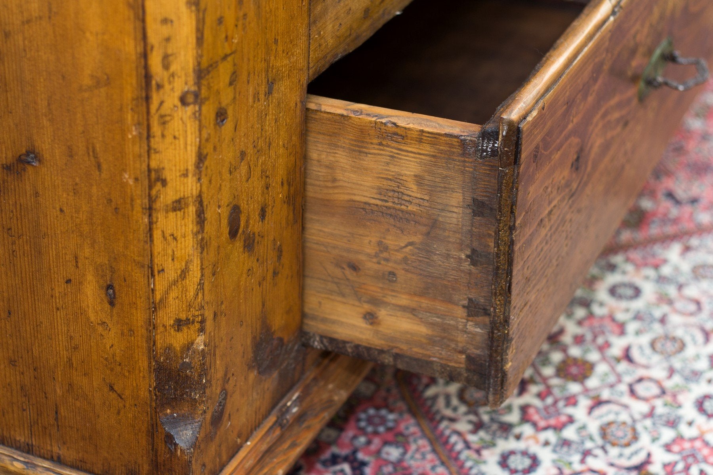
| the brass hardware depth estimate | 129.5 cm. |
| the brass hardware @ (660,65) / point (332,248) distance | 39.4 cm. |
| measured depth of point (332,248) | 110.3 cm. |
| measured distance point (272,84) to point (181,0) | 13.1 cm. |
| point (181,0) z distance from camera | 89.3 cm. |
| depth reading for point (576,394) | 133.2 cm. |
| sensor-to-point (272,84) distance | 100.6 cm. |
